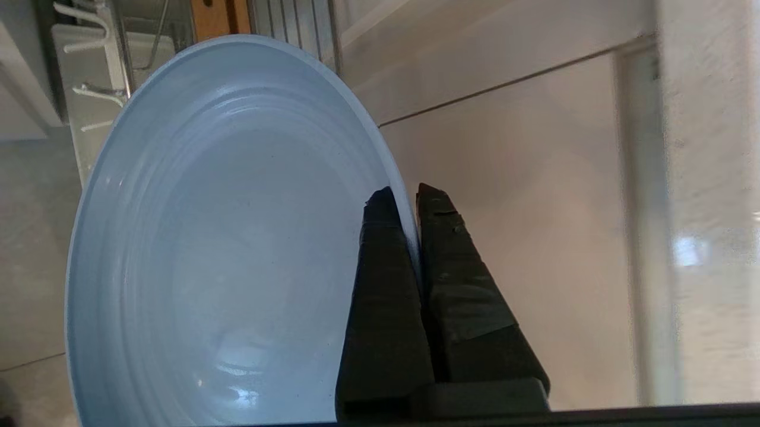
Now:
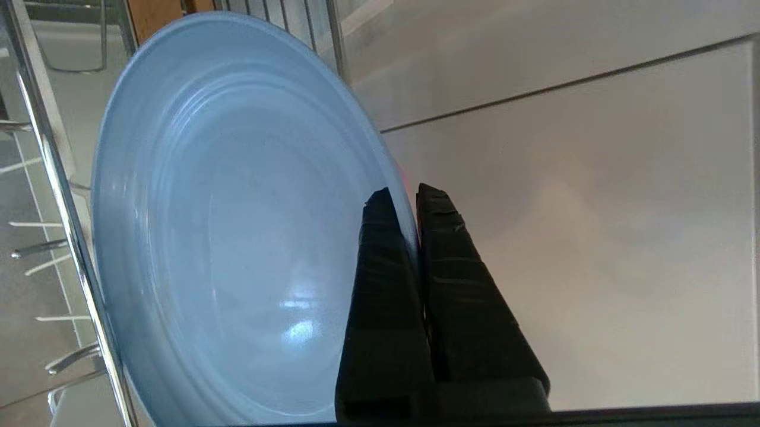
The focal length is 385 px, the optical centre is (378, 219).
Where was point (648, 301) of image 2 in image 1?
[567, 246]
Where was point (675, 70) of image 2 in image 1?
[577, 71]
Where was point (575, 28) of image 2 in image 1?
[515, 42]
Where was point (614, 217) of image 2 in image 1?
[543, 183]
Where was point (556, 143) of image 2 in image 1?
[503, 128]
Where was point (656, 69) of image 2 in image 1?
[566, 71]
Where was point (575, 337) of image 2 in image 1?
[520, 285]
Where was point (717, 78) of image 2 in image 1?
[601, 76]
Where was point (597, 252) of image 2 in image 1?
[533, 212]
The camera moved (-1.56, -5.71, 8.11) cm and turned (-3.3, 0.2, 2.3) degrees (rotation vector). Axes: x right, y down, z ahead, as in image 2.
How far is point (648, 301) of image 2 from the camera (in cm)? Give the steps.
In image 1: (567, 246)
Lens distortion: small
Corrected for the turn = (567, 246) rotated by (3.3, -0.2, -2.3) degrees = (565, 216)
Shift in y = 216 - 301 = -85 px
Pixels from centre = 216 - 219 = -3 px
Depth = (focal length * move down - pixels from centre * move ahead) / shift = (385 * (-5.71) - (-3) * 8.11) / (-85) = (-2198.35 - (-24.33)) / (-85) = -2174.02 / (-85) = 25.6 cm
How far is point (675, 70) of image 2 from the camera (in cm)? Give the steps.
In image 1: (577, 71)
Lens distortion: small
Corrected for the turn = (577, 71) rotated by (3.3, -0.2, -2.3) degrees = (574, 37)
Shift in x = 574 - 675 = -101 px
Pixels from centre = 574 - 378 = 196 px
Depth = (focal length * move right - pixels from centre * move ahead) / shift = (385 * (-1.56) - 196 * 8.11) / (-101) = (-600.6 - 1589.56) / (-101) = -2190.16 / (-101) = 21.7 cm
